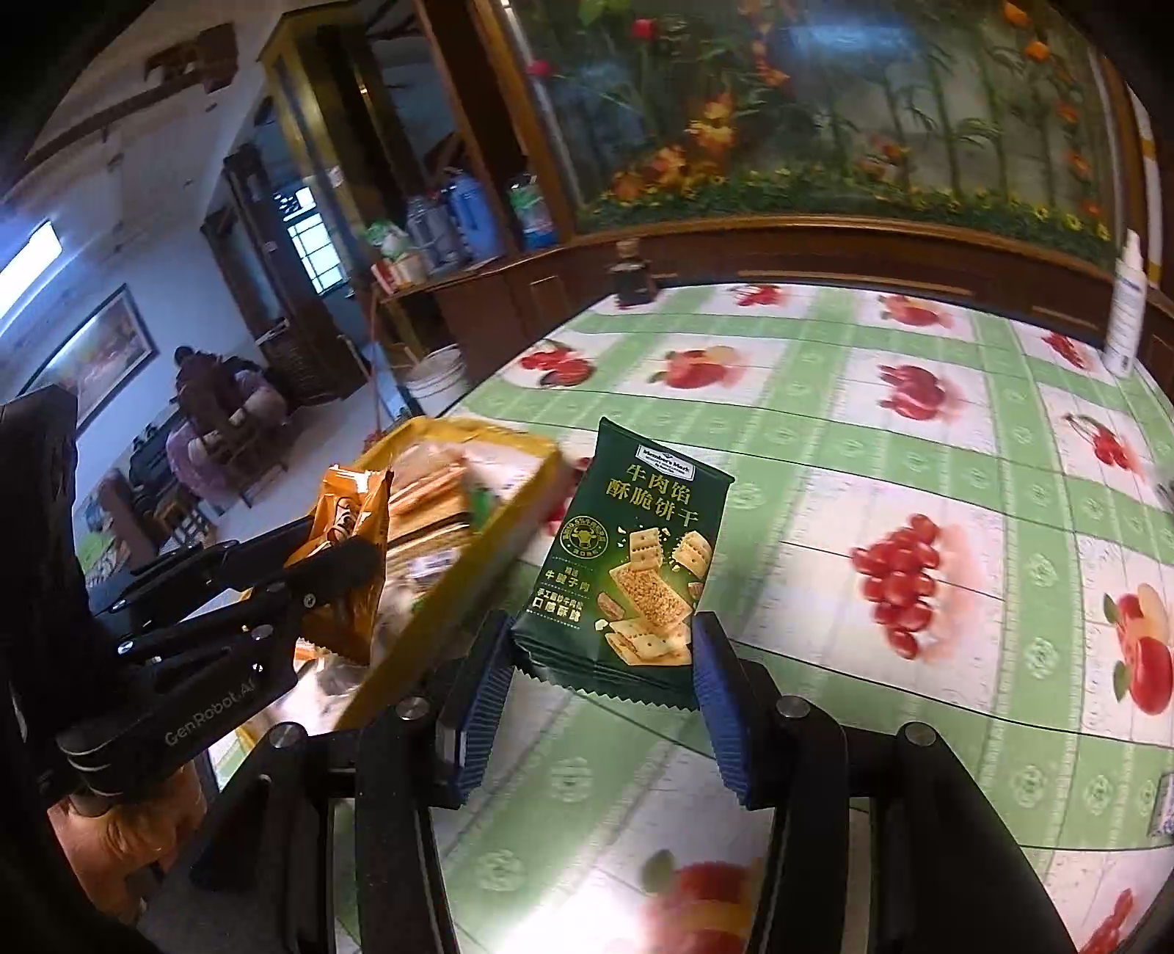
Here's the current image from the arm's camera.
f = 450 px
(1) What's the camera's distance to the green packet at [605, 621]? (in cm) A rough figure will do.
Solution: 11
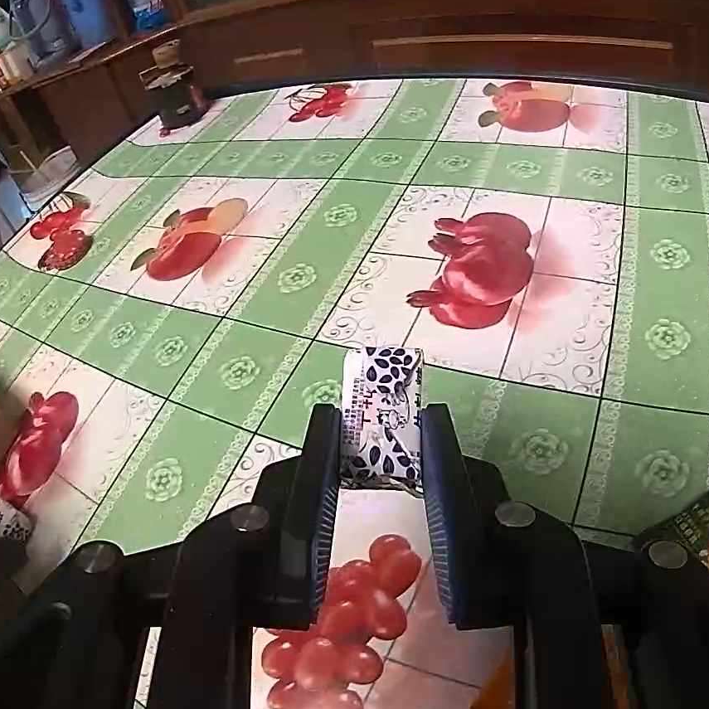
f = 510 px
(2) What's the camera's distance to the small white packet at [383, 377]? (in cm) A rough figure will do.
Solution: 12
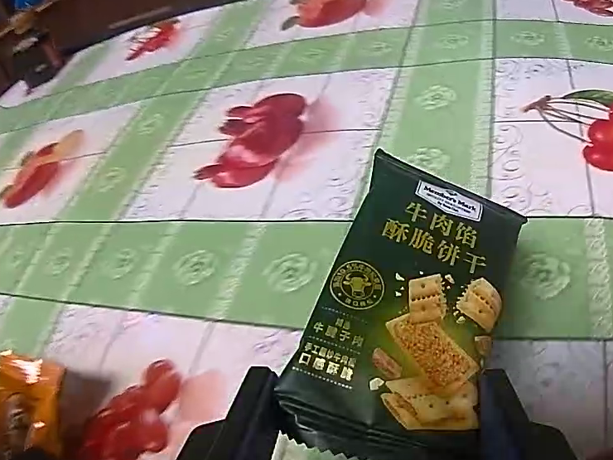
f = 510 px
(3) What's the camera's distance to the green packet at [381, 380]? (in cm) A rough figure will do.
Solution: 11
